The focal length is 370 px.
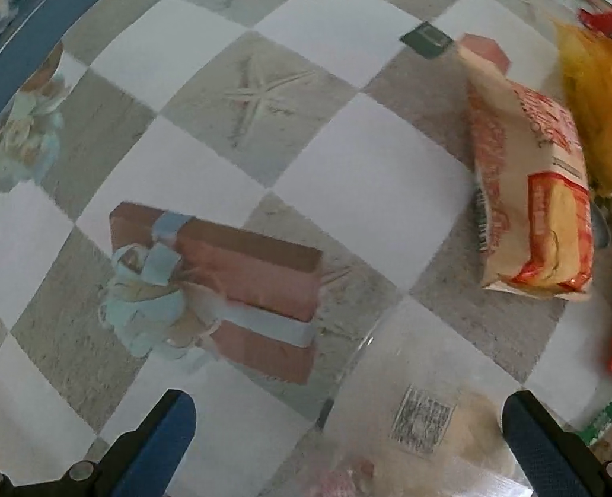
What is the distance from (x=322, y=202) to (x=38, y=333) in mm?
146

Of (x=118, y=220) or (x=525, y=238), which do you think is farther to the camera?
(x=118, y=220)

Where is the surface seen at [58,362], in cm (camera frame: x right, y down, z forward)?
(-11.6, 4.7, 13.3)

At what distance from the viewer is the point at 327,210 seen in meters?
0.145

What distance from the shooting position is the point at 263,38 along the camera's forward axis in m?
0.162

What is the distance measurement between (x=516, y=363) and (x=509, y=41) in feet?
0.585

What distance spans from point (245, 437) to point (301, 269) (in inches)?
2.76

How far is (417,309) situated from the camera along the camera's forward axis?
0.450ft

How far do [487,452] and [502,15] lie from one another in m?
0.243

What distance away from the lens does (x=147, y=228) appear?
144mm

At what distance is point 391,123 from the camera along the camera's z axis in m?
0.152

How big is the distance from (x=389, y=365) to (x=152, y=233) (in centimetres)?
11.1

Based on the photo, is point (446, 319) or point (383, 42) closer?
point (446, 319)

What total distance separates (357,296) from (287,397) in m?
0.048

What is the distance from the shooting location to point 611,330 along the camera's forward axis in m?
0.134

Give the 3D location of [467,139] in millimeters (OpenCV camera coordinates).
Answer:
(73, -52, 151)

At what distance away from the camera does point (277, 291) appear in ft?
0.455

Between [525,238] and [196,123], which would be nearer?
[525,238]

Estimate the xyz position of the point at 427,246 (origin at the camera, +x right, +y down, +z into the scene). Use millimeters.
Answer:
(49, -1, 142)

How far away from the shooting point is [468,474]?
119mm

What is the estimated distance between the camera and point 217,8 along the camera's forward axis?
167 millimetres
